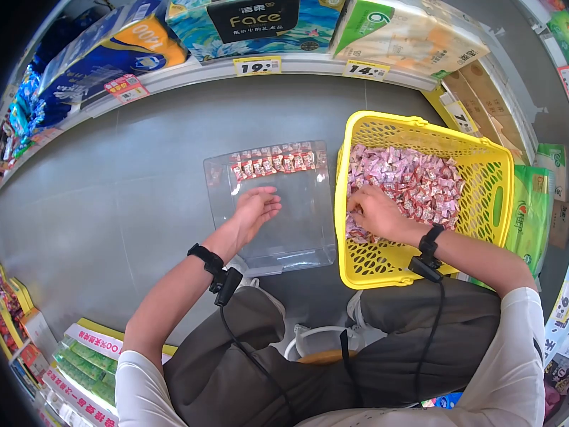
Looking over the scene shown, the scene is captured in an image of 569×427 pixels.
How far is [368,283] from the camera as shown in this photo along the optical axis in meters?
0.360

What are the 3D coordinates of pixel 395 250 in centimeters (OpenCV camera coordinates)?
(26.2, 8.8, 46.9)

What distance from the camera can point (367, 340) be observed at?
0.547 meters

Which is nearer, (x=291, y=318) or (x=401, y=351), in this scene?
(x=401, y=351)

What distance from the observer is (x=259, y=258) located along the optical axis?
0.612 metres

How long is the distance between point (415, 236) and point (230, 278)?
331mm

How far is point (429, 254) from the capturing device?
299mm

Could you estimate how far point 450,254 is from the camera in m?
0.269

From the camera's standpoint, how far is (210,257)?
32.6 cm

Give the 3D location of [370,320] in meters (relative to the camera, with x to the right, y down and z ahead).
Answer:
(0.216, 0.278, 0.486)

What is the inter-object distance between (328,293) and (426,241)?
389 millimetres

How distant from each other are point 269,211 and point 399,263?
31.0 cm

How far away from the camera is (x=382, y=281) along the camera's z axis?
362 millimetres

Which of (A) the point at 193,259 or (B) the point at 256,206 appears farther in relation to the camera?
(B) the point at 256,206

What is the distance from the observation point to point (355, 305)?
0.591 m

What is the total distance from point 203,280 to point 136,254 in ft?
1.971

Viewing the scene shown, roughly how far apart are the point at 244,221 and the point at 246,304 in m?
0.195

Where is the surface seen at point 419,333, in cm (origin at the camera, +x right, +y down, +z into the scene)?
(22.0, 20.0, 27.3)

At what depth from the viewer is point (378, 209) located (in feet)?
1.320

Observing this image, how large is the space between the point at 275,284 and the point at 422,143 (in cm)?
58.7
